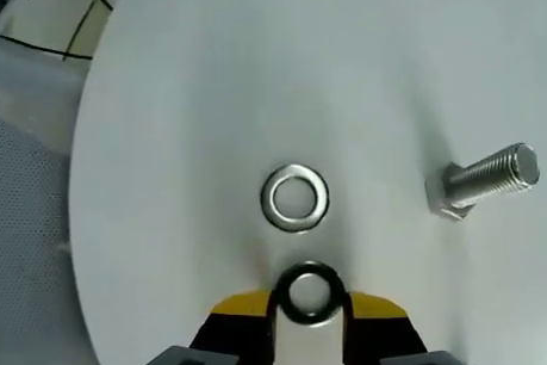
- If the picture were gradually cropped from its left side, which of the large bolt at (509, 169) or the washer at (288, 172) would survive longer?
(1) the large bolt
(2) the washer
- 1
- An arm moving in from the image's left side grabs the first object it reaches horizontally. Which is it, the washer at (288, 172) or the large bolt at (509, 169)?
(1) the washer
(2) the large bolt
- 1
- Which would a lidar pulse from the camera bounce back from later: the large bolt at (509, 169) or the washer at (288, 172)?
(1) the large bolt
(2) the washer
- 2
